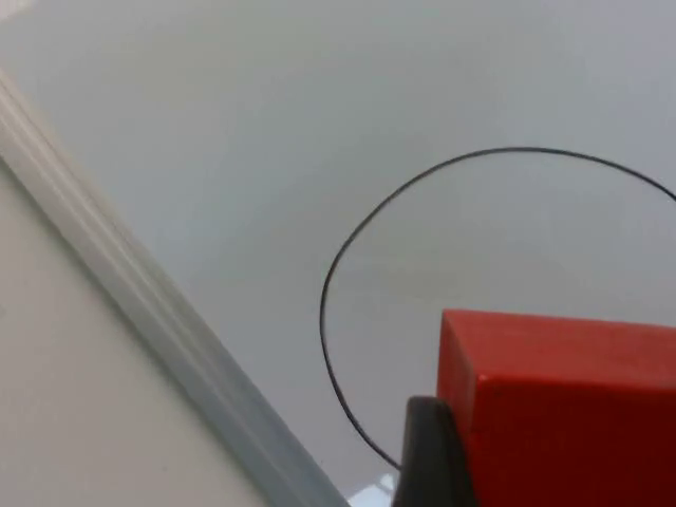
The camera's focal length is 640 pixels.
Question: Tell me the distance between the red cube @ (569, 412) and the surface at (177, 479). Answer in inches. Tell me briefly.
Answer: I'd say 5.4 in.

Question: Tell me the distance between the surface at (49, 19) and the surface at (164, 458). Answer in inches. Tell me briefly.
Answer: I'd say 5.6 in.

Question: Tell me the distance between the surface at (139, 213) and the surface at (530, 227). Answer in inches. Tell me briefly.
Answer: I'd say 4.7 in.

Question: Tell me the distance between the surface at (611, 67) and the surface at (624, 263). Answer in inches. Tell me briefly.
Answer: I'd say 2.4 in.

